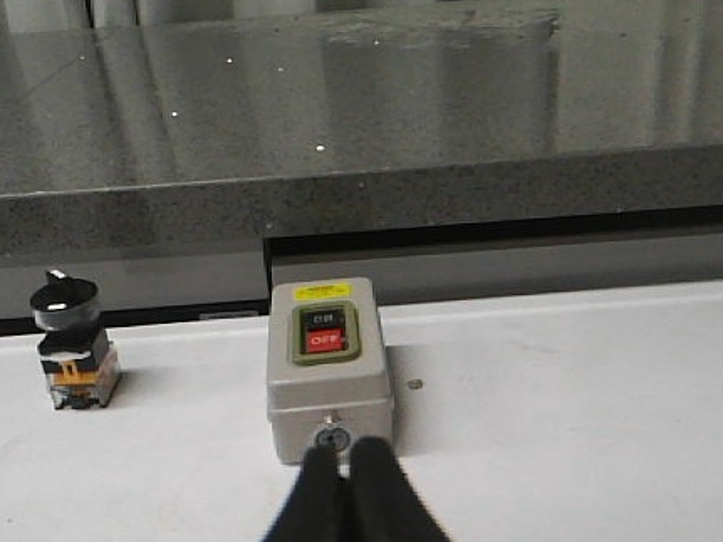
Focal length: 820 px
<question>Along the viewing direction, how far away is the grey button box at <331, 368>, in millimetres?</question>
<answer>381</answer>
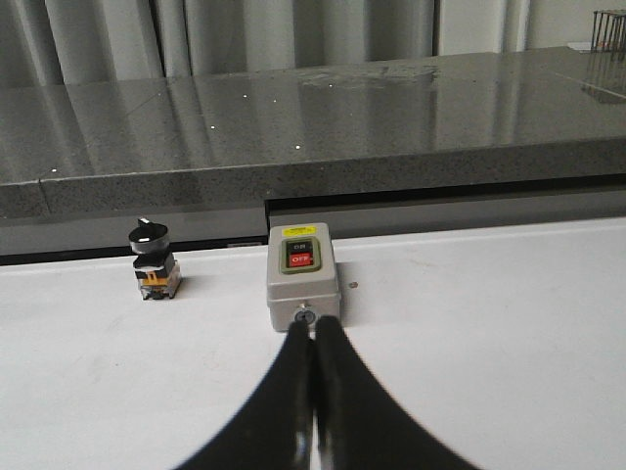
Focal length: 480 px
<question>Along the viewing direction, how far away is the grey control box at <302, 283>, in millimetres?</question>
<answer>375</answer>
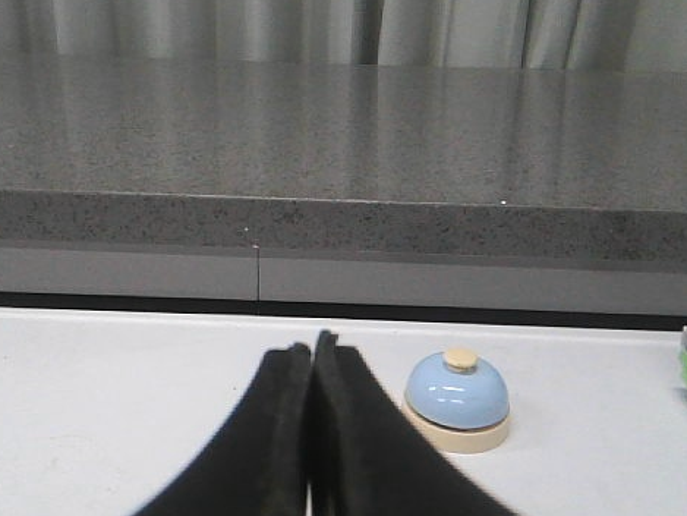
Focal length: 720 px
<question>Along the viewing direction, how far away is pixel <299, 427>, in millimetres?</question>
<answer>96</answer>
